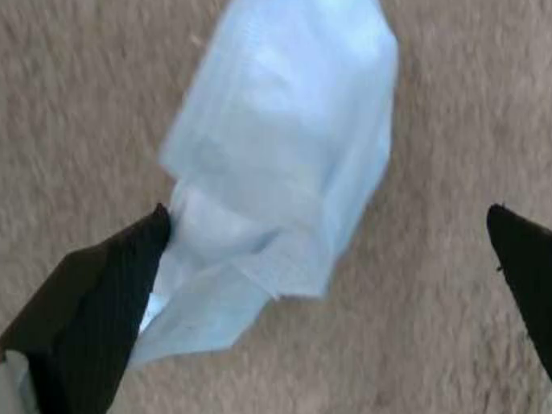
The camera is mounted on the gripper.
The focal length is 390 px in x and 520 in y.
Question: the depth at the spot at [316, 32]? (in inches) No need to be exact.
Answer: Roughly 5 inches.

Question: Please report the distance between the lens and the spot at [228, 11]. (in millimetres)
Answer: The depth is 134 millimetres.

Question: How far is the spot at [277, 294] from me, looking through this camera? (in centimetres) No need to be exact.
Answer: That's 14 centimetres.

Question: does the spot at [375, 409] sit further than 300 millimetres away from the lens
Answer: No

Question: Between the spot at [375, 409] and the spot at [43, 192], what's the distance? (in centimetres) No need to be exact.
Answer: About 13 centimetres apart.

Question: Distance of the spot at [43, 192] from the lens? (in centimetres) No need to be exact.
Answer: Depth: 14 centimetres.

